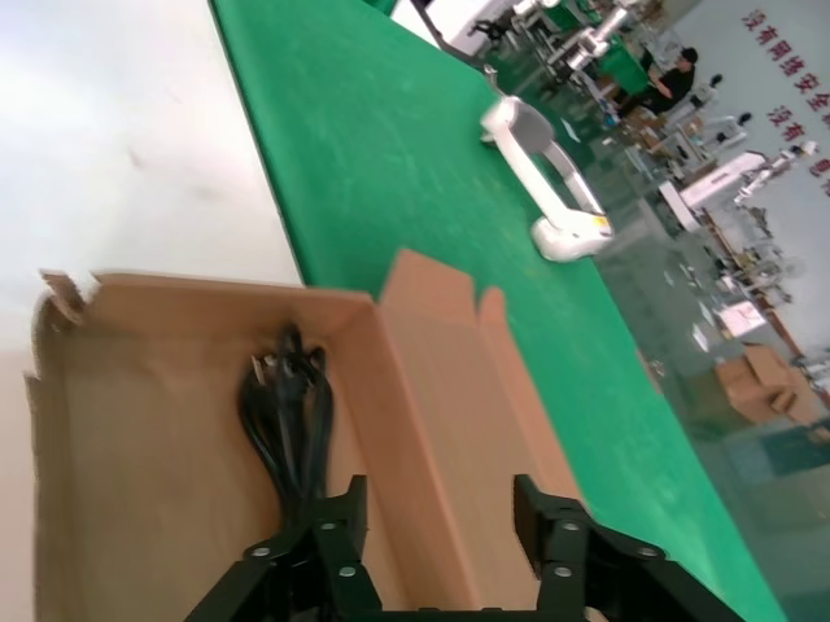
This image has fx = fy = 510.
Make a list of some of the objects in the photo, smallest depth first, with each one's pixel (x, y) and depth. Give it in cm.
- cardboard box: [152, 485]; 24.8 cm
- black power cable: [285, 393]; 28.0 cm
- cardboard box: [759, 385]; 328.0 cm
- green plastic bin: [619, 62]; 564.8 cm

